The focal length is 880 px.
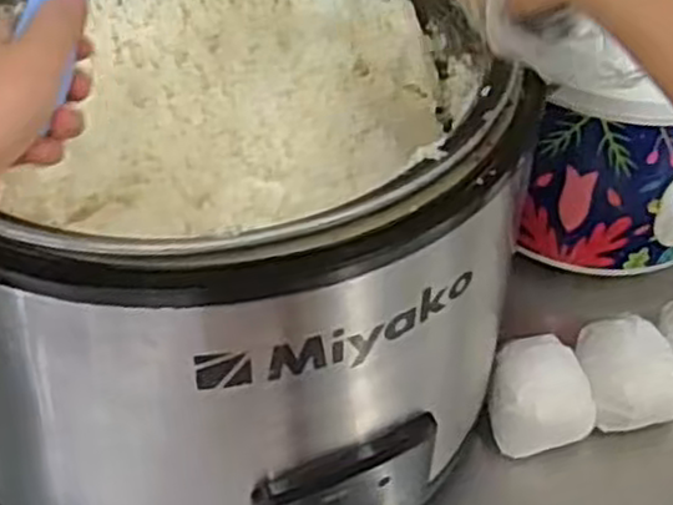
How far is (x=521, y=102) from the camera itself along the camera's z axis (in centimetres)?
46.8

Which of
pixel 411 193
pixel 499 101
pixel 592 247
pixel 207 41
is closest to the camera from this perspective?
pixel 411 193

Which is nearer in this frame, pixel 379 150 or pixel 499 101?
pixel 499 101

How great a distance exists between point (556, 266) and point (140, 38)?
0.389 m

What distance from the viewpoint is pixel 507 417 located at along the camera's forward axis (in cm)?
64.4

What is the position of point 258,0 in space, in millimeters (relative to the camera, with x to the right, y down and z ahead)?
(-55, -178, 611)

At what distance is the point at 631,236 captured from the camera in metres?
0.709

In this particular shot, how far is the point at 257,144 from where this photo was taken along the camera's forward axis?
1.828 feet

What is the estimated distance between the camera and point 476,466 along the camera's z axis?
648mm

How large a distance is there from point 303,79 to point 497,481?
0.320m

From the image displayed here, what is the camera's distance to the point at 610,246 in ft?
2.352

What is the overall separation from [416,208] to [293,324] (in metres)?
0.132

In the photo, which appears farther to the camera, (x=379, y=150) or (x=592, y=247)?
(x=592, y=247)

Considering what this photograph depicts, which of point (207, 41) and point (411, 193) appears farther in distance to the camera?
point (207, 41)

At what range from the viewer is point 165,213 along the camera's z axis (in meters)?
0.497

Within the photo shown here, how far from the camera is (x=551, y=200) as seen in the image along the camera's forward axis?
704 mm

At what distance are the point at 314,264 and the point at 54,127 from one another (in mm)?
137

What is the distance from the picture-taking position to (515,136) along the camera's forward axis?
464 millimetres

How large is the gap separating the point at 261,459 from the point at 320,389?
5.2 centimetres

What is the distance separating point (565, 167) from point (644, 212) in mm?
76

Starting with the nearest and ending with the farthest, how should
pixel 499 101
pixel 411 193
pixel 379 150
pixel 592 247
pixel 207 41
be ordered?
pixel 411 193 → pixel 499 101 → pixel 379 150 → pixel 207 41 → pixel 592 247

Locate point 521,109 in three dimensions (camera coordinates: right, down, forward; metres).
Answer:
(0.101, -0.078, 0.467)

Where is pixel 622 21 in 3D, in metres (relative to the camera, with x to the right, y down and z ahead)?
(0.117, -0.094, 0.341)
